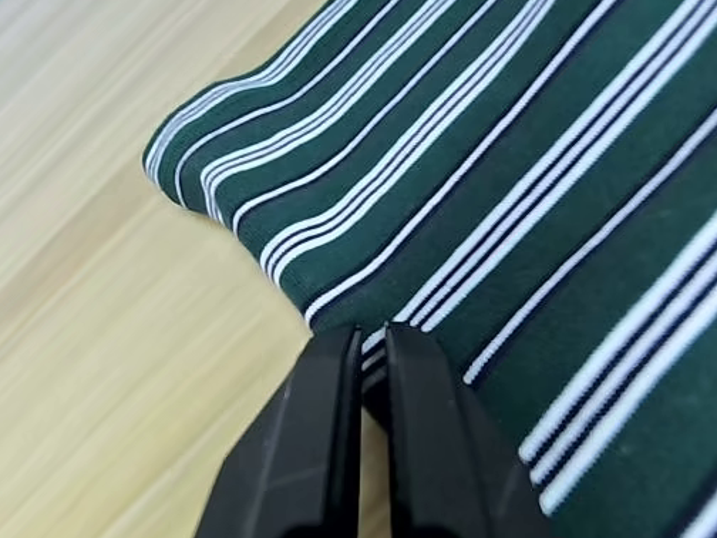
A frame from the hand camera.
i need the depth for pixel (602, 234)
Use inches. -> 3.5
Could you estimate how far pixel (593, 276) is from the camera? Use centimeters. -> 8.5
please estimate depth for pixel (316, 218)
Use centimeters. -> 12.1
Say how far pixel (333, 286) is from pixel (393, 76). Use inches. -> 3.1
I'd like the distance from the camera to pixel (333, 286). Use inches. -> 4.3
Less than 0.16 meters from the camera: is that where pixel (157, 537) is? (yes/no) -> yes
